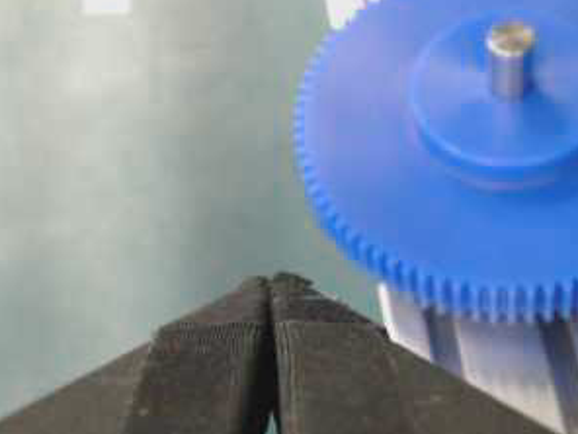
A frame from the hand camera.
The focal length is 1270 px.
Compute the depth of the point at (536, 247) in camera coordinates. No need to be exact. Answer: 32 cm.
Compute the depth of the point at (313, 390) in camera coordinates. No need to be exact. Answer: 11 cm.
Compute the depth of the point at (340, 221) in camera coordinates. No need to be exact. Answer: 33 cm.
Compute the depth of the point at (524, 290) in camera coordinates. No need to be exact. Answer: 31 cm.
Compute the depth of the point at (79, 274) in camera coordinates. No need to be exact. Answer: 40 cm.
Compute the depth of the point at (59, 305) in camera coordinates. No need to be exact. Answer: 39 cm.
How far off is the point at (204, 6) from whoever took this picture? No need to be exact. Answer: 46 cm.
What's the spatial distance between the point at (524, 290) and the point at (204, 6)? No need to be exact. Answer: 19 cm.
